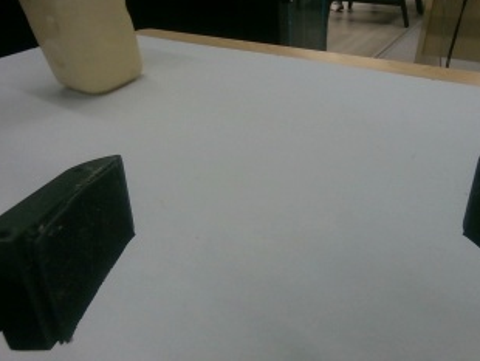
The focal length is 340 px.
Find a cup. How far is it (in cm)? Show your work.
Location: (89, 36)
Endpoints: (40, 47), (131, 20)
Size in the image = √((131 - 40)² + (47 - 20)²) = 95 px
Physical size ≈ 10.2 cm
Depth = focal length · physical size / size in the image = 340 · 10.2 / 95 = 36.5 cm
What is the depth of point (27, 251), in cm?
5.6
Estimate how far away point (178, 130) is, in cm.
31.2
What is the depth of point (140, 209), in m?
0.228
